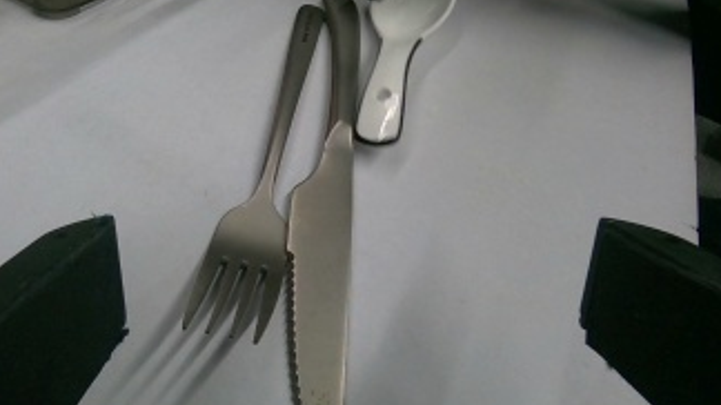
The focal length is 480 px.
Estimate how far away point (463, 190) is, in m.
0.185
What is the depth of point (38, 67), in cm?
18.5
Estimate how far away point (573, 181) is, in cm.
20.0
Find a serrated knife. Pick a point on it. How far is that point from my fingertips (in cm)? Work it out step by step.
Where the fingertips would meet: pixel (350, 234), depth ≈ 11.4 cm
Serrated knife: pixel (321, 203), depth ≈ 16.4 cm
Forward = object depth − fingertip depth = 16.4 − 11.4 = 5.0 cm
Right of the fingertips ≈ -0.5 cm
Down from the fingertips ≈ -0.7 cm
Straight-line distance = √(forward² + right² + down²) = √(5.0² + (-0.5)² + (-0.7)²) = 5.1 cm
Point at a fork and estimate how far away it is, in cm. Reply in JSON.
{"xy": [241, 268], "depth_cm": 14.4}
